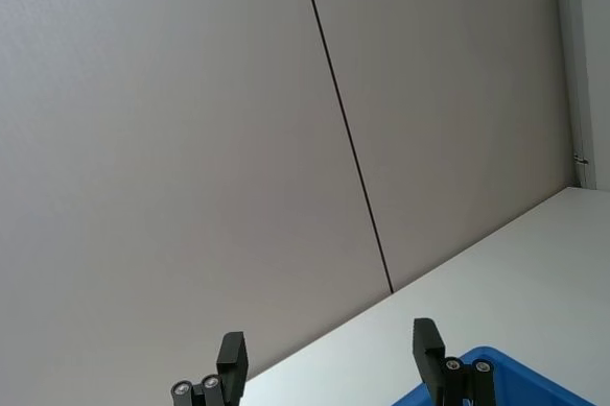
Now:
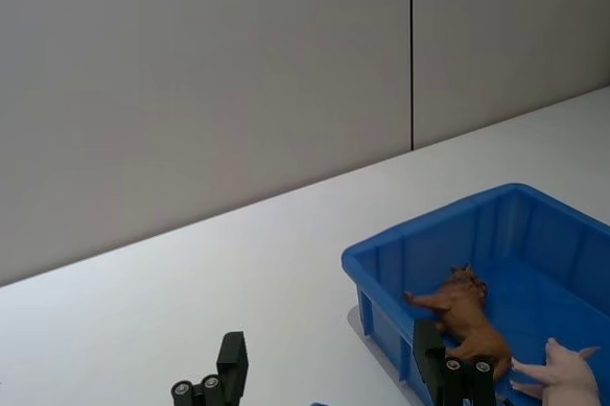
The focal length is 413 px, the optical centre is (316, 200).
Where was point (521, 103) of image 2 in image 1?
[487, 223]
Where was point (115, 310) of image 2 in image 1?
out of view
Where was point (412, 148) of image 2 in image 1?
[391, 291]
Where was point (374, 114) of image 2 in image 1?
[347, 269]
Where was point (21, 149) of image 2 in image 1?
[7, 390]
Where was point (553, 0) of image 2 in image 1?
[487, 133]
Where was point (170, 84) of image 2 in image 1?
[147, 293]
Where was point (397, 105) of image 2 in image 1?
[367, 256]
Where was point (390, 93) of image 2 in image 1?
[357, 247]
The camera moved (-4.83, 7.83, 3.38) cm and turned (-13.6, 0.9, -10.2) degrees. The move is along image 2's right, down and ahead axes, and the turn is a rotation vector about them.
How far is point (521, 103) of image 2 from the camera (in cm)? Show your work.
In image 1: (487, 223)
Lens distortion: small
With the camera's turn undone = (487, 223) rotated by (13.6, -0.9, 10.2) degrees = (482, 155)
Parallax in y = 155 − 103 = 52 px
Pixels from centre = 155 − 200 = -45 px
Depth = (focal length × move down − pixels from centre × move ahead) ÷ parallax = (413 × 7.83 − (-45) × 3.38) ÷ 52 = (3233.79 − (-152.1)) ÷ 52 = 3385.89 ÷ 52 = 65.1 cm
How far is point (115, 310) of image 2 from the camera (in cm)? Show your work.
In image 1: out of view, so can't triangulate
Depth ≈ 36.8 cm
